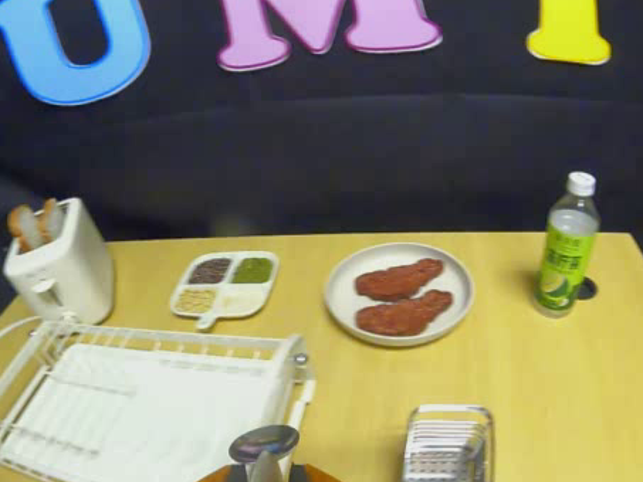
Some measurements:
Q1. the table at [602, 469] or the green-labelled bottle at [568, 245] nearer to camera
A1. table

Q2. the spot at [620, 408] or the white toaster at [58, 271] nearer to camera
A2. spot at [620, 408]

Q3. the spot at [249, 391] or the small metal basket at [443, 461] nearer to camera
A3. small metal basket at [443, 461]

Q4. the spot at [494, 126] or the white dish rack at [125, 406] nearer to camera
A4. white dish rack at [125, 406]

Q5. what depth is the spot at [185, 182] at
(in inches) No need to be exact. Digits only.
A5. 34

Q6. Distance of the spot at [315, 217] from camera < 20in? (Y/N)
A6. N

